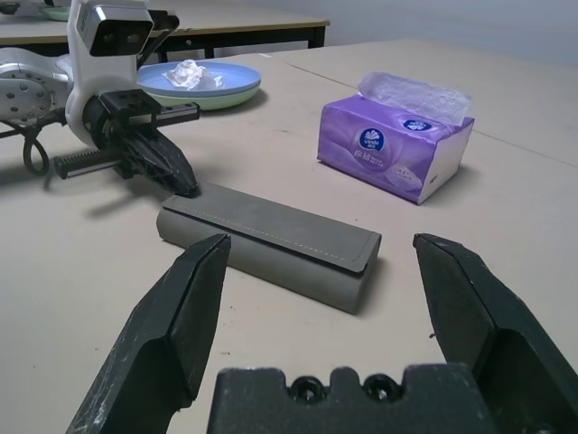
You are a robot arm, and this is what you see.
- Is the tissue box at (x=400, y=151) more than 100 mm in width?
- No.
- The tissue box at (x=400, y=151) stays put; if you carried the pale green plate at (x=213, y=103) there, would you move it right or left across the image?
- Right.
- The pale green plate at (x=213, y=103) doesn't move, so does the tissue box at (x=400, y=151) have to travel farther from the camera or closer to the camera to get to it?
- Farther.
